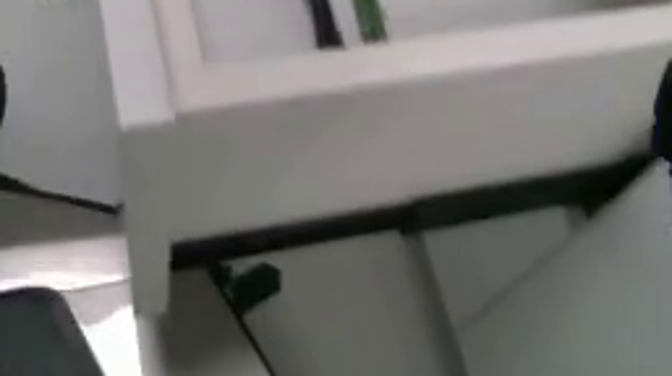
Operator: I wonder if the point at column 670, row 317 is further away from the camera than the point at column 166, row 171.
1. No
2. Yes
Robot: 2
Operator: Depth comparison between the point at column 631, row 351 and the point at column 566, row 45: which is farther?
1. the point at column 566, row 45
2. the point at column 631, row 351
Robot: 2
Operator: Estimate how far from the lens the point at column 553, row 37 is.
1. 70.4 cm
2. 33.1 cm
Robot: 2
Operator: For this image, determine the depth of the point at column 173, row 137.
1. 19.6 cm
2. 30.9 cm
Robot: 2
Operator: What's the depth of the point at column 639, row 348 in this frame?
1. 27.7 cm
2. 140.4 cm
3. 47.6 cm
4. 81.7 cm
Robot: 3
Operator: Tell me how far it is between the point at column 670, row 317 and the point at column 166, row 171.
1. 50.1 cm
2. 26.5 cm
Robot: 2
